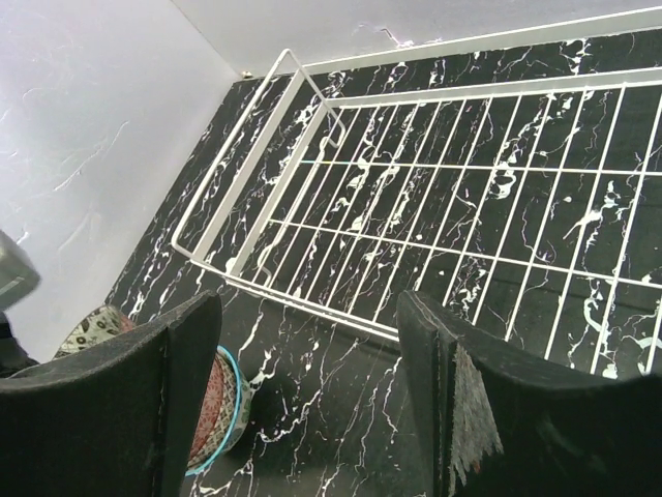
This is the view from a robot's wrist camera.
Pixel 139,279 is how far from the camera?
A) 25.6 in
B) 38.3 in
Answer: A
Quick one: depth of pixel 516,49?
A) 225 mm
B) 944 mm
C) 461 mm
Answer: C
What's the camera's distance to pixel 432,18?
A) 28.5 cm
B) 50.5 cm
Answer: B
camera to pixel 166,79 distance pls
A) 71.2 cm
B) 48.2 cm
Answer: A
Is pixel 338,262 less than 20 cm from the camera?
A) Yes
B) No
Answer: B
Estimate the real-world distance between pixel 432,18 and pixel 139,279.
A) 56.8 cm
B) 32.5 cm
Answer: A
